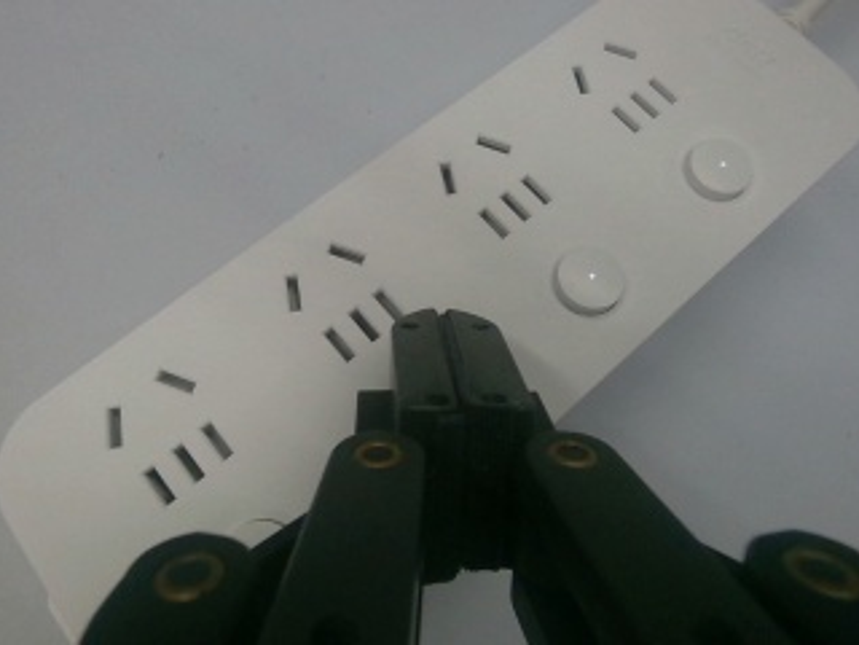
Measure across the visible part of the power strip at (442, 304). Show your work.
Physical size ≈ 20.1 cm
Endpoints: (46, 584), (811, 46)
Size in the image = √((811 - 46)² + (584 - 46)²) = 935 px
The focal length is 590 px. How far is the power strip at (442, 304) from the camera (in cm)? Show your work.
Depth = focal length × physical size / size in the image = 590 × 20.1 / 935 = 12.7 cm
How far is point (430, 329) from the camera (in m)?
0.091
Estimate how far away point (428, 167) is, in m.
0.127
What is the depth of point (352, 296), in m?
0.118
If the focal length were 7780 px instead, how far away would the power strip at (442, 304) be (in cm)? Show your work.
Depth = focal length × physical size / size in the image = 7780 × 20.1 / 935 = 167.2 cm
